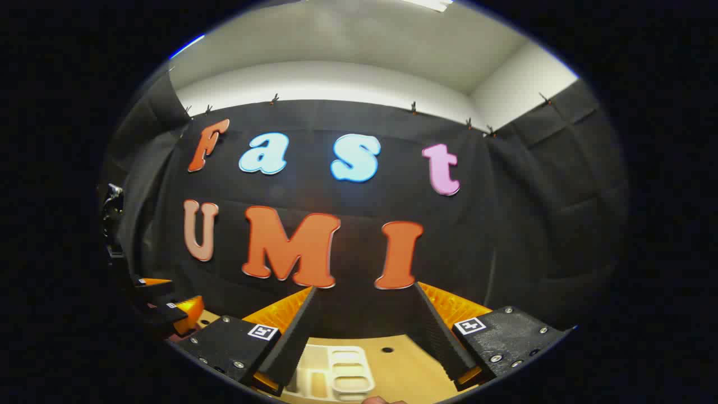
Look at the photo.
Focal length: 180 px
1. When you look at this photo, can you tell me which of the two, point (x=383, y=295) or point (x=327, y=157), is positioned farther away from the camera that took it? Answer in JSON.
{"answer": "point (x=327, y=157)"}
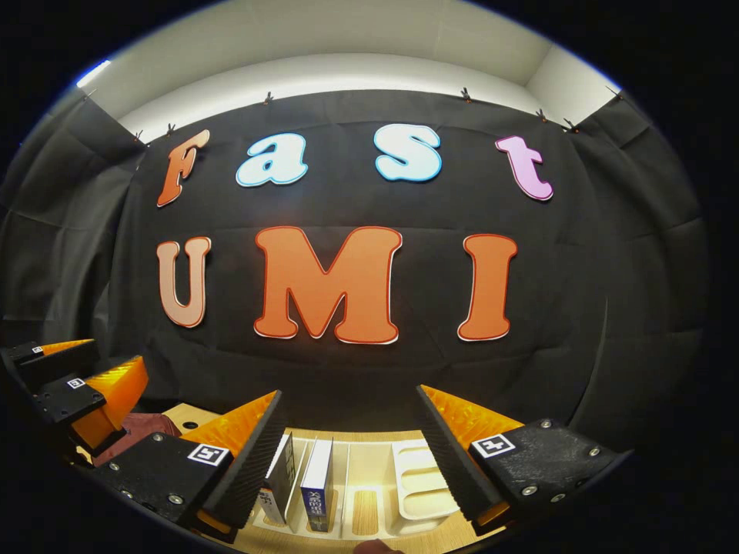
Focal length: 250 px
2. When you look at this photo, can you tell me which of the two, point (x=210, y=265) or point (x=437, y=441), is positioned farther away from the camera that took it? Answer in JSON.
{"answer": "point (x=210, y=265)"}
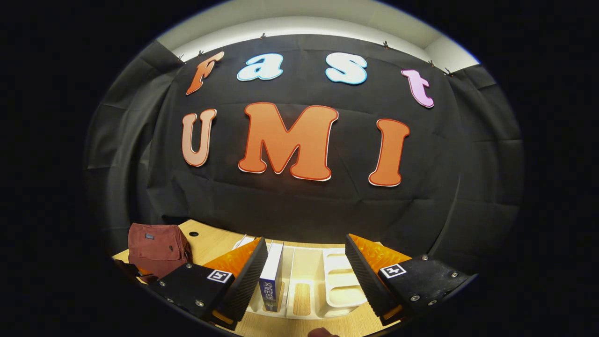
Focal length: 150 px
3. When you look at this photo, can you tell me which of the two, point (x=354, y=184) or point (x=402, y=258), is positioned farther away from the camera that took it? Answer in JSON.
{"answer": "point (x=354, y=184)"}
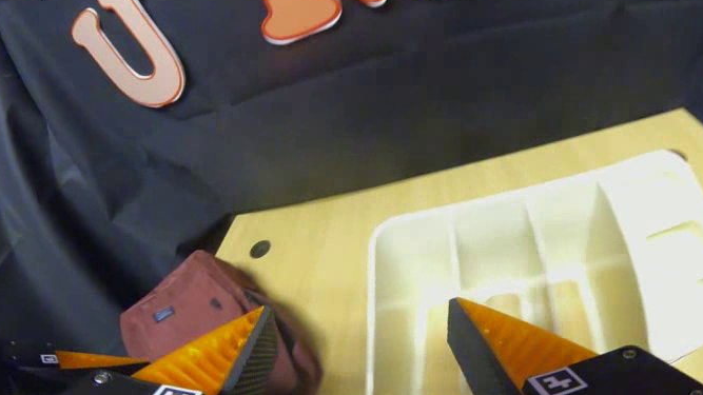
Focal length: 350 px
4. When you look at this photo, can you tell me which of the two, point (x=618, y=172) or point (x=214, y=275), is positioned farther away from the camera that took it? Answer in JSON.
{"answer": "point (x=214, y=275)"}
